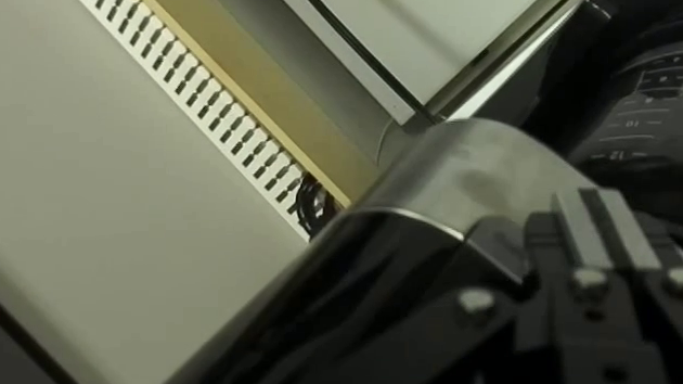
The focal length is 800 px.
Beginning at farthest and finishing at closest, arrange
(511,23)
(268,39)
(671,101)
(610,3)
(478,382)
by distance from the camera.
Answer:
(268,39)
(511,23)
(610,3)
(671,101)
(478,382)

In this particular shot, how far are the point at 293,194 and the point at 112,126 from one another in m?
0.150

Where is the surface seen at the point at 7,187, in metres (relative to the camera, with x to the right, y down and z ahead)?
(-0.240, -0.004, 0.616)

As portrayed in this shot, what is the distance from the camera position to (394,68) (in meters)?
0.675

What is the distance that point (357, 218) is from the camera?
0.571ft

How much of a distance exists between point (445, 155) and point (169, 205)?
46.4cm

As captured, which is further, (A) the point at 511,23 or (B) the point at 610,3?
(A) the point at 511,23

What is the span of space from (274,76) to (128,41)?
111 millimetres

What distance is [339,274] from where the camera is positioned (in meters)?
0.164

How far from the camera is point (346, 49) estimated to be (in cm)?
68.5

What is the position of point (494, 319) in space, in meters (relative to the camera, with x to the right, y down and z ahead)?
(0.023, 0.019, 0.116)

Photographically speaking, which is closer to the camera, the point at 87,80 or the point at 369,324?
the point at 369,324

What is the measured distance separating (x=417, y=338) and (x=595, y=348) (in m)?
0.025

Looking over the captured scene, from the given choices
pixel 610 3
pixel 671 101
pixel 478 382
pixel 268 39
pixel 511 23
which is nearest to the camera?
pixel 478 382

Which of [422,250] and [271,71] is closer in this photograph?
[422,250]

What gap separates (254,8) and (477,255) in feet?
1.821

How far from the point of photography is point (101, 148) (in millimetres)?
628

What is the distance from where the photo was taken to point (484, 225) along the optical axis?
0.165 meters

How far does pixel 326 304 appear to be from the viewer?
0.525 feet

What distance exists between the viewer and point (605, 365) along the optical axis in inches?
3.83

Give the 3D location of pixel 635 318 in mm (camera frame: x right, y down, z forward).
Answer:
(46, 20, 121)

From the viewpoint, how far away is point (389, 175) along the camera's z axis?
0.612 ft

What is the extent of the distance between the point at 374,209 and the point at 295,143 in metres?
0.411
